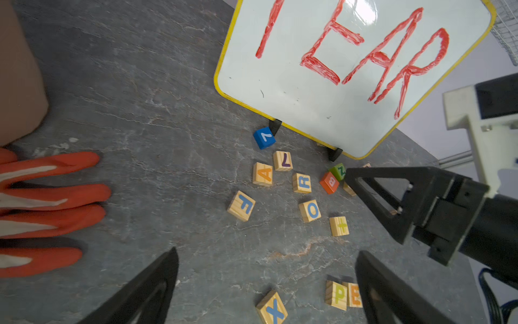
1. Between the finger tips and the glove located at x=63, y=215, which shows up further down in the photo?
The finger tips.
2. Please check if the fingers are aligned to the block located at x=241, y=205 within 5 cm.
No.
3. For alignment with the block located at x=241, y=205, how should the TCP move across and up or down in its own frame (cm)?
left 2.7 / down 8.4
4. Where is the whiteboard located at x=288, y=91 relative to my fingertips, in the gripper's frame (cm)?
right 4.8 / up 4.4 / forward 26.6
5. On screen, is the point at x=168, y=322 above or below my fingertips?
Below.
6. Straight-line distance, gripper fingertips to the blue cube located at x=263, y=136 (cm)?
24.3
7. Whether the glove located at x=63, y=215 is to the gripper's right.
No.
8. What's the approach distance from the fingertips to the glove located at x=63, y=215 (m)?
0.071
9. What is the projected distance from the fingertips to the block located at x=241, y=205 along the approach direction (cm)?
14.2
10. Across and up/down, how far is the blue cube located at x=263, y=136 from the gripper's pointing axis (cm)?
right 0.4 / down 2.3
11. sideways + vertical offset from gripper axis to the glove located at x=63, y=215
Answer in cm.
left 18.9 / down 3.5
